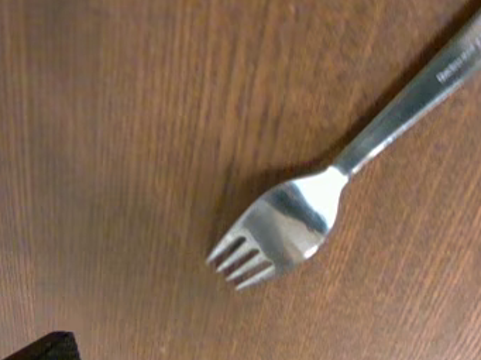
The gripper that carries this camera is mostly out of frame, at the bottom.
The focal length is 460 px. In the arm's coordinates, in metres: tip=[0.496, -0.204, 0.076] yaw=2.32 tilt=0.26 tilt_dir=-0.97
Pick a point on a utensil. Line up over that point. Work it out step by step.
Utensil: pixel (278, 232)
Going straight down, the gripper lands at: (332, 214)
Gap right in the image ~ -0.019 m
Gap up in the image ~ -0.010 m
Image right, in the arm's axes = (cos(yaw), sin(yaw)) = (cos(2.32), sin(2.32)) = (-0.681, 0.732)
Image up, in the arm's axes = (-sin(yaw), cos(yaw)) = (-0.732, -0.681)
Move = gap right * image right + gap up * image up = -0.019 * (-0.681, 0.732) + (-0.010) * (-0.732, -0.681) = (0.020, -0.007) m
Target = tip + move = (0.496, -0.204) + (0.020, -0.007) = (0.516, -0.211) m
Length of the move = sqrt(0.020**2 + (-0.007)**2) = 0.021 m
Already lined up (within 0.02 m)? 0.021 >= 0.02, so no
